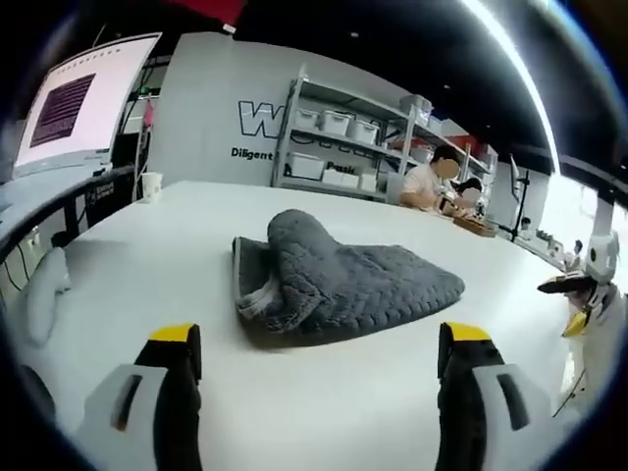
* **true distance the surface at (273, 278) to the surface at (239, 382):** 4.5 in
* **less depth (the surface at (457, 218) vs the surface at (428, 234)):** the surface at (428, 234)
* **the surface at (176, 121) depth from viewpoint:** 70.2 in
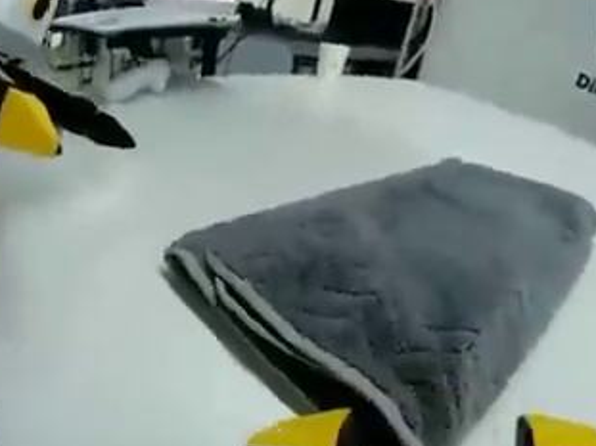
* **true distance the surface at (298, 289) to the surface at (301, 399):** 2.2 in
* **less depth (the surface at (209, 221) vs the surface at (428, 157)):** the surface at (209, 221)
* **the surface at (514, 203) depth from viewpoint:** 13.0 in
